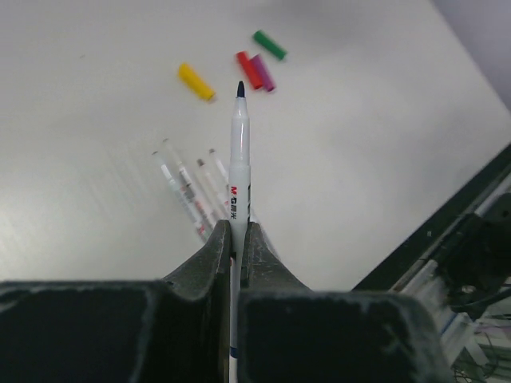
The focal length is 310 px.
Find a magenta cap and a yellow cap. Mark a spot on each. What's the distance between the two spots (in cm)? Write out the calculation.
Magenta cap: at (256, 60), depth: about 33.5 cm
Yellow cap: at (187, 73), depth: about 29.7 cm
Difference in the image plane: about 7.3 cm
Depth difference = 33.5 - 29.7 = 3.8 cm
Distance = sqrt(difference in the image plane^2 + depth difference^2) = sqrt(7.3^2 + 3.8^2) = 8.2 cm
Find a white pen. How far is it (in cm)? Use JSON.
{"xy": [240, 128], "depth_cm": 13.4}
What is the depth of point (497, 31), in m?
0.509
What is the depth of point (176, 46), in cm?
31.1
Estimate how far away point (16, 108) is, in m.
0.238
